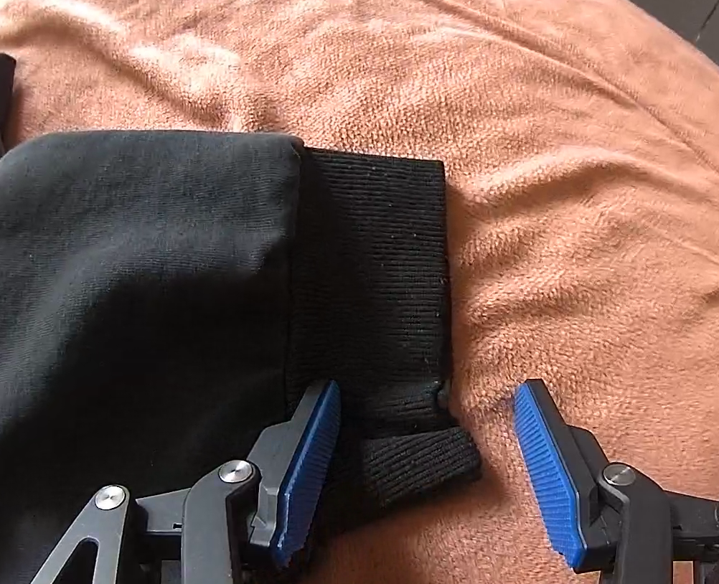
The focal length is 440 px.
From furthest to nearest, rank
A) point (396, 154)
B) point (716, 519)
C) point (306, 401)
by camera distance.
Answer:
point (396, 154) → point (306, 401) → point (716, 519)

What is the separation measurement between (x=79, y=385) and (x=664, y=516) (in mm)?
126

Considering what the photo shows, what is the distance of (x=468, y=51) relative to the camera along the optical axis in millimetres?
174

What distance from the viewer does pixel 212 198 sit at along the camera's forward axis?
4.35 inches

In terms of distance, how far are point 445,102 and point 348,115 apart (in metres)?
0.039

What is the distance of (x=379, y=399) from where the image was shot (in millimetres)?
110

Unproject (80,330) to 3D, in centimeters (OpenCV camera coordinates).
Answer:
(-6.8, 1.0, 9.1)

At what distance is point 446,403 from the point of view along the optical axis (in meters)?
0.111

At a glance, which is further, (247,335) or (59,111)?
(59,111)

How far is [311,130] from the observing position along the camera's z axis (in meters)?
0.150

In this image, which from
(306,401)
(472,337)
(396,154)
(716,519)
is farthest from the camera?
(396,154)

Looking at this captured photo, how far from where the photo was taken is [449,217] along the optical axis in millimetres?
138

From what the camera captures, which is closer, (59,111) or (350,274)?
(350,274)

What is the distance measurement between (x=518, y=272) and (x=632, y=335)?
1.74 inches

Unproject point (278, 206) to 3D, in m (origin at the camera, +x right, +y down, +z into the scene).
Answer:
(-0.021, -0.022, 0.112)

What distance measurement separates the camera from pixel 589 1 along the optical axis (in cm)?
21.0

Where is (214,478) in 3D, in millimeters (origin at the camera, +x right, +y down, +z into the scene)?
(-29, 35, 77)

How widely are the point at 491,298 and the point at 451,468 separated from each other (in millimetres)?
52

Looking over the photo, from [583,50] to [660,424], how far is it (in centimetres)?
18.6

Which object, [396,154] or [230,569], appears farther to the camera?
[396,154]

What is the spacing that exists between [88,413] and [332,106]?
0.130 meters

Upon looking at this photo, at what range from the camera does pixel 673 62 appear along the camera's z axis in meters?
0.192

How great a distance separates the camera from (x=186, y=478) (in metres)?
0.097
